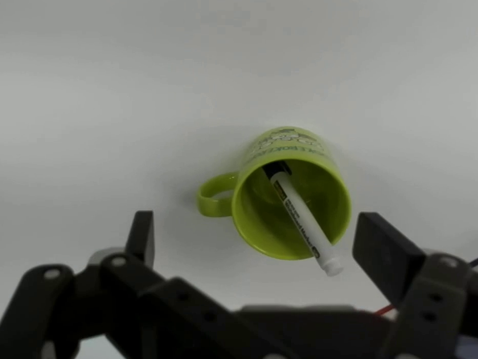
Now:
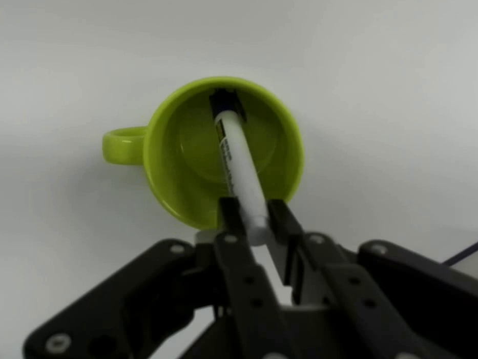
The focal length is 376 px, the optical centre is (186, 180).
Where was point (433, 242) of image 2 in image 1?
[466, 243]
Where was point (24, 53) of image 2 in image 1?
[126, 103]
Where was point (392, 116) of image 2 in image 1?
[431, 144]
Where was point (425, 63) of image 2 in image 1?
[461, 102]
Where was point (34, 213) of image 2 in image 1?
hidden
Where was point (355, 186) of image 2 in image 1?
[399, 200]
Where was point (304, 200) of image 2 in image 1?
[355, 211]
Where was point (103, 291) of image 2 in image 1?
on the gripper
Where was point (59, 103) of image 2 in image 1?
[154, 140]
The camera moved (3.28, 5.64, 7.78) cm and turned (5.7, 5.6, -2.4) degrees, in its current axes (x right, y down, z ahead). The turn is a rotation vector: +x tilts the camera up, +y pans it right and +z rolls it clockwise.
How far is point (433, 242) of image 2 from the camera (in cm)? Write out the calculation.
In image 1: (466, 243)
Lens distortion: small
Corrected for the turn = (466, 243) rotated by (-5.7, -5.6, 2.4) degrees = (415, 287)
Shift in y = 287 - 242 = 45 px
Pixels from centre = 287 - 180 = 107 px
Depth = (focal length * move down - pixels from centre * move ahead) / shift = (376 * 5.64 - 107 * 7.78) / 45 = (2120.64 - 832.46) / 45 = 1288.18 / 45 = 28.6 cm
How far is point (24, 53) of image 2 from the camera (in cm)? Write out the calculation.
In image 1: (126, 103)
Lens distortion: small
Corrected for the turn = (126, 103) rotated by (-5.7, -5.6, 2.4) degrees = (91, 137)
Shift in y = 137 - 53 = 84 px
Pixels from centre = 137 - 180 = -43 px
Depth = (focal length * move down - pixels from centre * move ahead) / shift = (376 * 5.64 - (-43) * 7.78) / 84 = (2120.64 - (-334.54)) / 84 = 2455.18 / 84 = 29.2 cm
